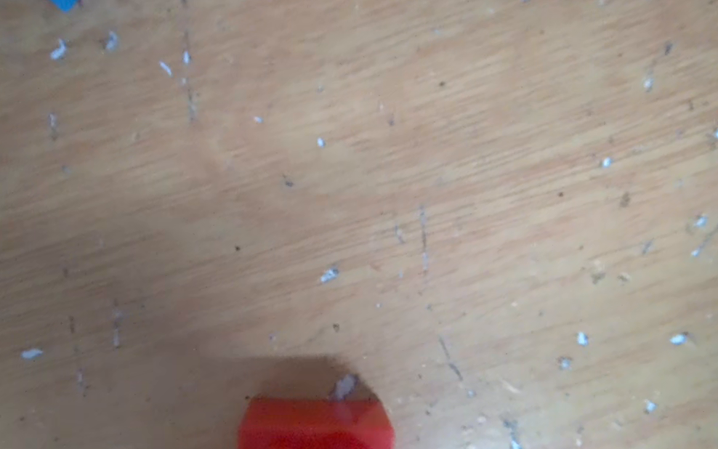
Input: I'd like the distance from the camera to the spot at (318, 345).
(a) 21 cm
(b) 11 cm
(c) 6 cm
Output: b
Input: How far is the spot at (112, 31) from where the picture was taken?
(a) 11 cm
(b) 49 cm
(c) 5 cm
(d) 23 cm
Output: a
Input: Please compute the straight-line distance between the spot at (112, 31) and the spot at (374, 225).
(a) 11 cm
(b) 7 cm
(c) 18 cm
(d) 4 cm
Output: b
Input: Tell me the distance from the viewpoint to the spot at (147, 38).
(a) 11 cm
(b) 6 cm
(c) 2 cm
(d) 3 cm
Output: a
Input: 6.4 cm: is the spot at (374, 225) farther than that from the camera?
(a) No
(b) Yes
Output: b
